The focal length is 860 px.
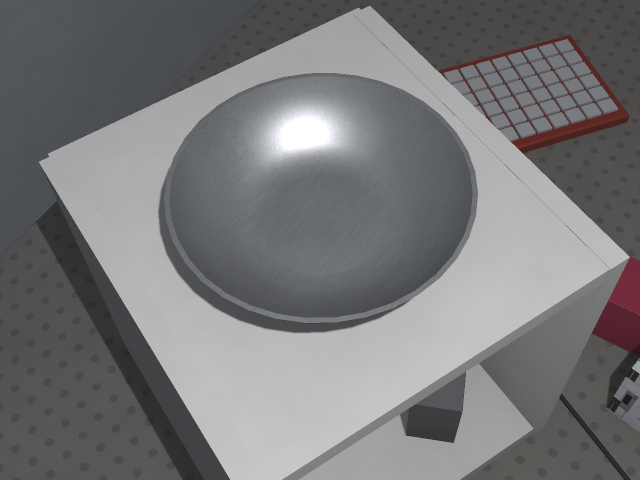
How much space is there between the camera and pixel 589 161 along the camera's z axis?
87.6 centimetres

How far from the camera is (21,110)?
0.992m

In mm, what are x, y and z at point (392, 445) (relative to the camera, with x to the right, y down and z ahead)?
(59, 168, 698)

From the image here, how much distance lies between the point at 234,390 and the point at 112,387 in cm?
32.2

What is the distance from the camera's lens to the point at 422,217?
0.508 metres

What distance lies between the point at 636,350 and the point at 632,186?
18.9cm

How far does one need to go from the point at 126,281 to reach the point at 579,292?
0.264 metres

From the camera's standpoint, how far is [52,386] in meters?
0.752

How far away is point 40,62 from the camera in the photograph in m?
0.984

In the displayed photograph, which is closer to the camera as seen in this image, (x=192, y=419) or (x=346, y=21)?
(x=192, y=419)

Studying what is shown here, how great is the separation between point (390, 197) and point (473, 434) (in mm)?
268

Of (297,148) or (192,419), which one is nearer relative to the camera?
(192,419)

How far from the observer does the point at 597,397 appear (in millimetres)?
732

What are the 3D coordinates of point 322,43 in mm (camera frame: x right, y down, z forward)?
(2, -140, 609)

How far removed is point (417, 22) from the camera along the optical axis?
0.998 m

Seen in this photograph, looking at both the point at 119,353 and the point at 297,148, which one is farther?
the point at 119,353

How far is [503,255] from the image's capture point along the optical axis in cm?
50.5

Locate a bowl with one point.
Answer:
(321, 197)
